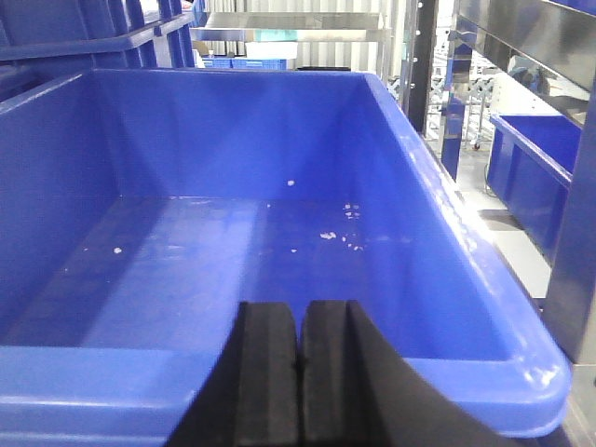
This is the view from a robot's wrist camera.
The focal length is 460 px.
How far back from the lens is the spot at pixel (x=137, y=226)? 55.0 centimetres.
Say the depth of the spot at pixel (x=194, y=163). 59.8 centimetres.
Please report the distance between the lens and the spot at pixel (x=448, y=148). 97.2 centimetres.
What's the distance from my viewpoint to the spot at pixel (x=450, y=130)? 95.8 centimetres.
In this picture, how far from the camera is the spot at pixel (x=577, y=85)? 48.8 centimetres.
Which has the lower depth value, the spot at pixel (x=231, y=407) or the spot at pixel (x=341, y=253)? The spot at pixel (x=231, y=407).
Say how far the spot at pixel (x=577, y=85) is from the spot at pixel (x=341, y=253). 30.5 centimetres.
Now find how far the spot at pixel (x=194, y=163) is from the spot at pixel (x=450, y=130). 58.5 centimetres.
